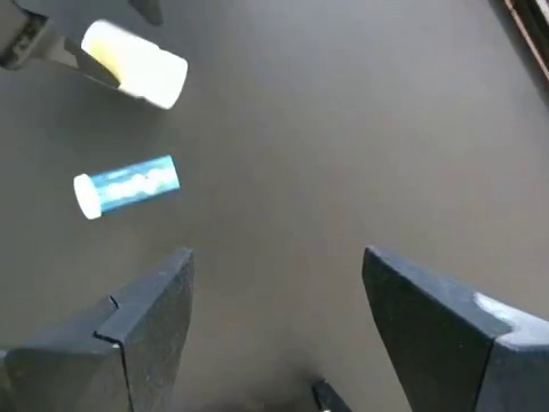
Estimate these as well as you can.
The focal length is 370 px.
> In this photo, which way must the small teal-banded bottle travel vertically to reach the white cap at x=149, y=69: up or down?
up
> Does the white cap at x=149, y=69 need moving right or left to be centred horizontally in the frame?
right
> Compared with 2 cm, is the white cap at x=149, y=69 narrower?
no
> left or right: which way must the small teal-banded bottle shift to be centred horizontally in the frame?
right
